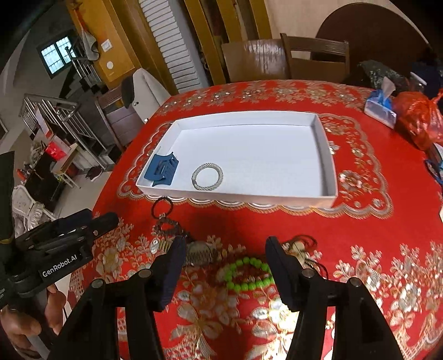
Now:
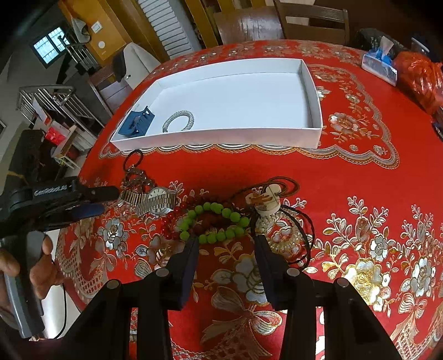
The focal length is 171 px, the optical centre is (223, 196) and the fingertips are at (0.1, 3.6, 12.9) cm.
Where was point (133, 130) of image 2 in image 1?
[160, 177]
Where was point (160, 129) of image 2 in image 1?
[189, 181]
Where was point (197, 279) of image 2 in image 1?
[240, 316]
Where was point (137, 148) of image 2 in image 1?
[165, 196]
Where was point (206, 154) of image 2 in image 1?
[238, 212]
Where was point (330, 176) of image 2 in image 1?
[339, 232]
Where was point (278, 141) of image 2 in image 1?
[299, 204]
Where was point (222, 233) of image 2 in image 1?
[260, 281]
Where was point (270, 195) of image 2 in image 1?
[296, 252]
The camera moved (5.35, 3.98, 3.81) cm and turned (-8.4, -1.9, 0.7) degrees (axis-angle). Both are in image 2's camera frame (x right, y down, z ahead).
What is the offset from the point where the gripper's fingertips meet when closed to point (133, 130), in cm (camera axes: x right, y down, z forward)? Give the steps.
Match in image 1: (160, 177)
Lens distortion: too large to triangulate
Depth ≈ 25.7 cm
Right of the camera ≈ -16.0 cm
Down from the camera ≈ -11.7 cm
From the fingertips = (right, down, depth) - fingertips = (-16.0, -11.7, 25.7) - (0.1, 3.6, 12.9) = (-16.1, -15.3, 12.8) cm
Would closing now pinch that exact spot? no
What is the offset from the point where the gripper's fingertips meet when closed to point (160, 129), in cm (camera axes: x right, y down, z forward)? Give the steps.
Match in image 1: (189, 181)
Lens distortion: too large to triangulate
Depth ≈ 26.4 cm
Right of the camera ≈ -10.9 cm
Down from the camera ≈ -11.5 cm
From the fingertips = (right, down, depth) - fingertips = (-10.9, -11.5, 26.4) - (0.1, 3.6, 12.9) = (-11.0, -15.1, 13.5) cm
Would closing now pinch that exact spot? no
